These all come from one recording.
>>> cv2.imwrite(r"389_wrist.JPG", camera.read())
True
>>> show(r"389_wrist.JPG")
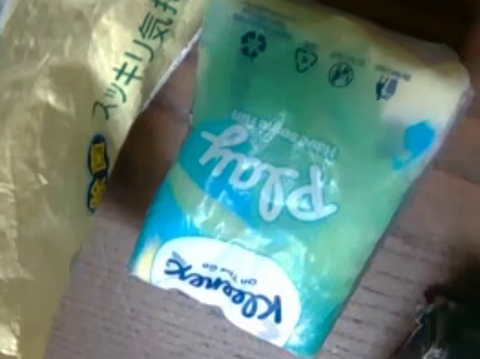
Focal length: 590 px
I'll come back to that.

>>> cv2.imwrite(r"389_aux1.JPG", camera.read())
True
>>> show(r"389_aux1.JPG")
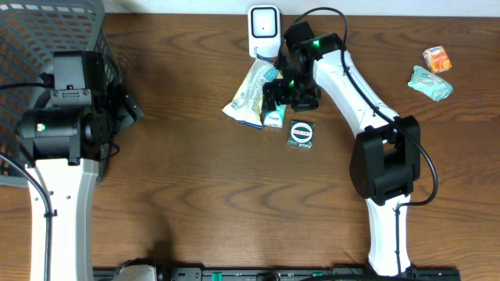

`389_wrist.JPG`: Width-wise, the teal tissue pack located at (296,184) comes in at 44 millimeters.
